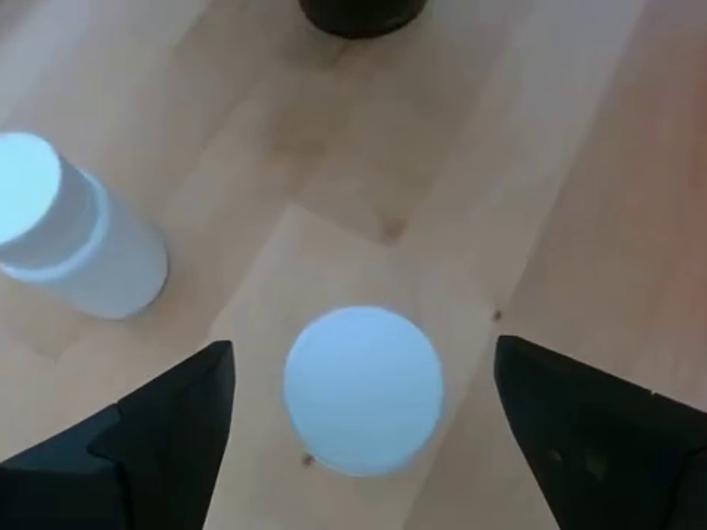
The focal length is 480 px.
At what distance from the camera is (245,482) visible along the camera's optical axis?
0.529 ft

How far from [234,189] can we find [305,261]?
0.046 metres

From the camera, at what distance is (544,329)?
179mm

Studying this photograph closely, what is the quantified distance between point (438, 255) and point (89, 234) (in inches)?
4.86

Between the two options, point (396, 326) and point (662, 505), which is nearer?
point (662, 505)

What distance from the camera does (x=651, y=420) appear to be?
0.223ft

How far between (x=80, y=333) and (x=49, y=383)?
2.1cm

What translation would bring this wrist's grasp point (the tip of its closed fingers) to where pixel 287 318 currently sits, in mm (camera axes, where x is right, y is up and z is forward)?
(-27, 0, 71)

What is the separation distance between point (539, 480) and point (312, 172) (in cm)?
14.6

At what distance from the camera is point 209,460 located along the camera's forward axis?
0.282 feet

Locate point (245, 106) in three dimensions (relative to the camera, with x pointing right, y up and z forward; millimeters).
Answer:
(-50, 72, 215)

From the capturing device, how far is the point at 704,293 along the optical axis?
0.183 meters

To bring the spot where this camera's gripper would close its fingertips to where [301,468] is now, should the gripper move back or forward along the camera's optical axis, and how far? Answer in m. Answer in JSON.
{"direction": "forward", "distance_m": 0.053}

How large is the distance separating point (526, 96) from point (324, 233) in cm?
10.8

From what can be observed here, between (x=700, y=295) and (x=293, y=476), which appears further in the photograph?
(x=700, y=295)

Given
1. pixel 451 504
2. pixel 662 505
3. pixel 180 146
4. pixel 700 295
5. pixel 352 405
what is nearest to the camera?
pixel 662 505

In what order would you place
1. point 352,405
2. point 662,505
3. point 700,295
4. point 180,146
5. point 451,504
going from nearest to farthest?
1. point 662,505
2. point 352,405
3. point 451,504
4. point 700,295
5. point 180,146

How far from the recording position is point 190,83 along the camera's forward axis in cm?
22.1

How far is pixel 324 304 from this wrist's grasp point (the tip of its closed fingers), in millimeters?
74

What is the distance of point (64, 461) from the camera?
55 mm

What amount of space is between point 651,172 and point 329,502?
0.179m

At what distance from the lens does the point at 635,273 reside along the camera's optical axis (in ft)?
0.610

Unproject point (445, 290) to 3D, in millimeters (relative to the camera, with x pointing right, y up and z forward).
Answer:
(34, -10, 184)

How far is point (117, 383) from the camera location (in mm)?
173

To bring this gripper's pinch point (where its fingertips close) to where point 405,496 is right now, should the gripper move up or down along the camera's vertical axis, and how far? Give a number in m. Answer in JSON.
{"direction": "down", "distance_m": 0.057}

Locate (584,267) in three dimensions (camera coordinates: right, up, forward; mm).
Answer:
(87, -1, 187)
